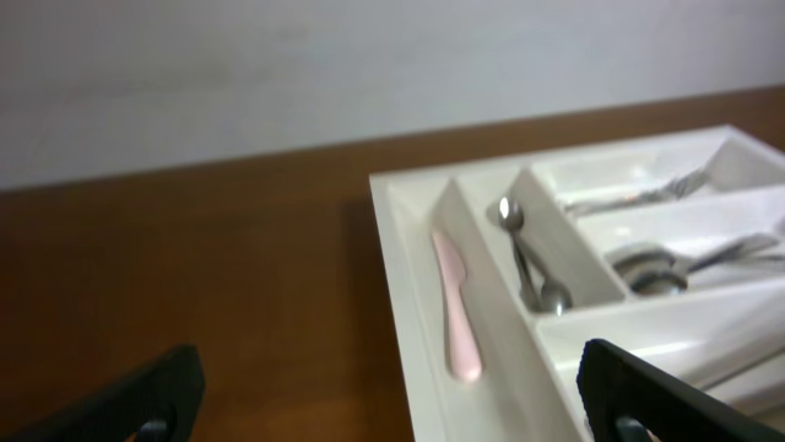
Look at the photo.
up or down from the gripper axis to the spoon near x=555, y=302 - down
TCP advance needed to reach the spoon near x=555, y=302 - 8.3 in
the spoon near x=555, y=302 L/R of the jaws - right
